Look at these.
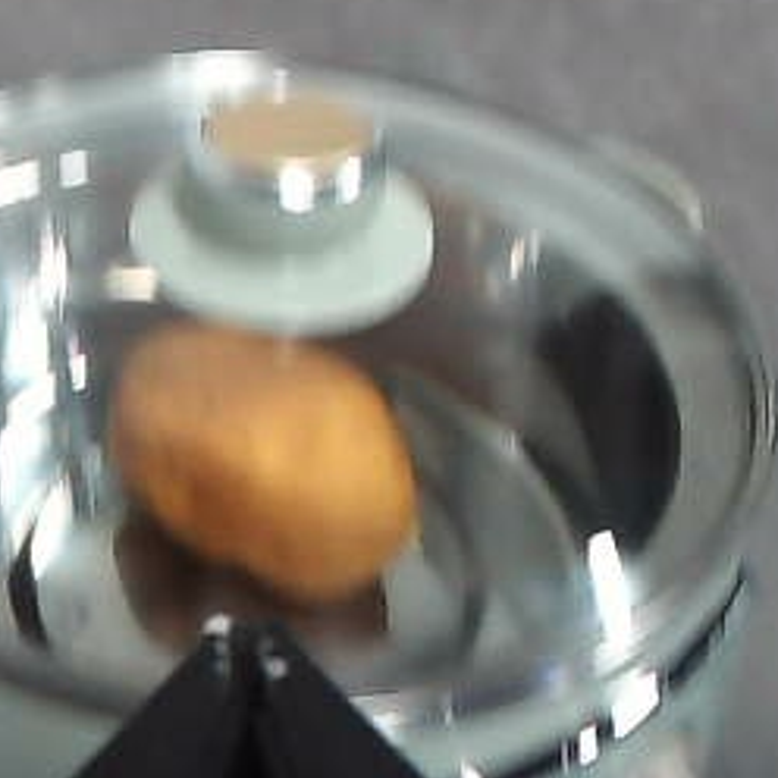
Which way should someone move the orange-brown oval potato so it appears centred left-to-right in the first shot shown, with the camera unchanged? Right
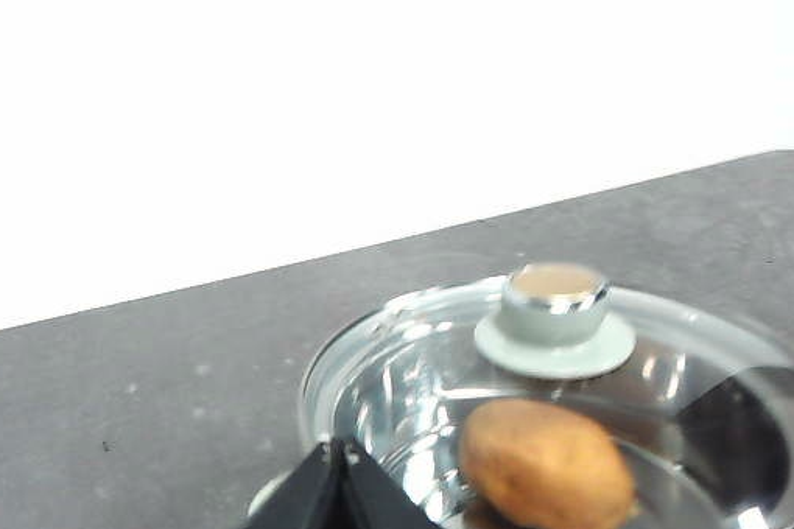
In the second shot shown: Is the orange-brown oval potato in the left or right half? Right
